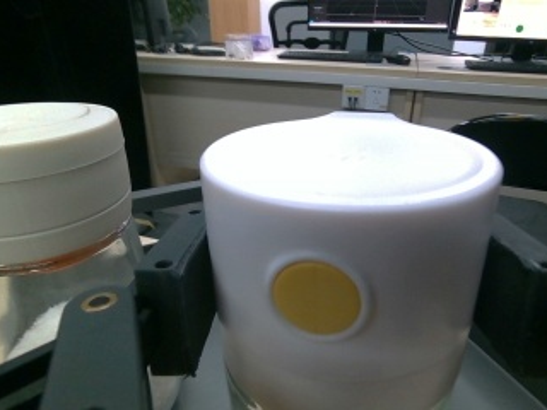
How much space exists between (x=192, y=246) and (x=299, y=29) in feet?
8.243

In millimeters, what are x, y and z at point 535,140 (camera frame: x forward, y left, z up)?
(711, -533, 130)

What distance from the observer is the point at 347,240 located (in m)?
0.058

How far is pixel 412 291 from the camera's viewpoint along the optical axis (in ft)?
0.204

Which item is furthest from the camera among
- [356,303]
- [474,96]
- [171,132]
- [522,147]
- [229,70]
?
[171,132]

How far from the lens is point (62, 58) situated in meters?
1.387

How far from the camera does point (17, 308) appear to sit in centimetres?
14.2

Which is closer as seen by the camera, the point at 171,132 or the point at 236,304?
the point at 236,304

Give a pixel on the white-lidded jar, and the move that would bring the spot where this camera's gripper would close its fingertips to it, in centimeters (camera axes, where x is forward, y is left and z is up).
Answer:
(351,265), offset (-5.2, 0.5, -0.3)

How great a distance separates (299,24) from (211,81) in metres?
0.992

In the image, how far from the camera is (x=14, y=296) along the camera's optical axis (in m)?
0.144

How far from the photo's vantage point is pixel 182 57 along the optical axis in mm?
1654

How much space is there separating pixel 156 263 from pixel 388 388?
0.170ft

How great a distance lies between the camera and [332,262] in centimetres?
6.0

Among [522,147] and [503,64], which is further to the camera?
[503,64]

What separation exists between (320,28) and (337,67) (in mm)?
399

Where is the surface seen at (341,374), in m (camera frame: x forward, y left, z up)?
(0.069, -0.013, -0.032)

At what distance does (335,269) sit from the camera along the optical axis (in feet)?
0.198
